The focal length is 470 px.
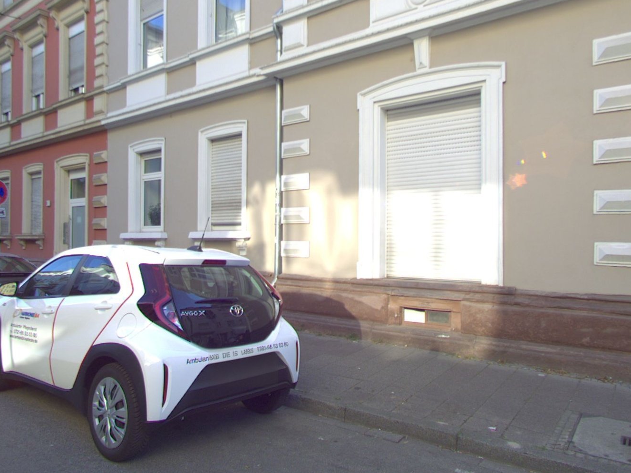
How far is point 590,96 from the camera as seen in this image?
212 inches

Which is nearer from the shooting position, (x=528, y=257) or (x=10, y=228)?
(x=528, y=257)

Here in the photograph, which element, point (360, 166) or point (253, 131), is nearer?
point (360, 166)

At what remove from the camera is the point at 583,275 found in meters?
5.42

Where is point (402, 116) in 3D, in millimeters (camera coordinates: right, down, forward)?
(1242, -1674, 6908)

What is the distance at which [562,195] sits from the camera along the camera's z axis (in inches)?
218

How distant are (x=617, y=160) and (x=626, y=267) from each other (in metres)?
1.10

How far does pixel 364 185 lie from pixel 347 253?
1005 millimetres

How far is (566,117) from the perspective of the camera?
5.52 m

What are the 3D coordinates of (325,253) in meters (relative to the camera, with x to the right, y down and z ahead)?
(0.14, 0.25, 7.32)

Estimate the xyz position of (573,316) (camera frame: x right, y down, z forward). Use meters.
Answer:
(2.76, 0.83, 5.34)

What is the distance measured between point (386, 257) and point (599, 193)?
2.73 metres

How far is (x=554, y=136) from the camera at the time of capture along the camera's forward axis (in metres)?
5.62

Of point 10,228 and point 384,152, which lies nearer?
point 384,152

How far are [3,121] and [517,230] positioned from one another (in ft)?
53.5

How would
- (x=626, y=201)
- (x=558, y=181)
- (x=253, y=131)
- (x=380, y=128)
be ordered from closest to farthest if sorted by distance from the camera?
(x=626, y=201), (x=558, y=181), (x=380, y=128), (x=253, y=131)

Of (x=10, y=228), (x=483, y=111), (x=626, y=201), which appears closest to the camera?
(x=626, y=201)

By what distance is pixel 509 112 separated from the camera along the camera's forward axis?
5.86 metres

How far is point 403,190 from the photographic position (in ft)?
22.7

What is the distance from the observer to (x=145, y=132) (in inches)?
405

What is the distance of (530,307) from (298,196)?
3.65 metres

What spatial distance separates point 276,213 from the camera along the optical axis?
26.6 ft

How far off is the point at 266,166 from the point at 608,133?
497 cm
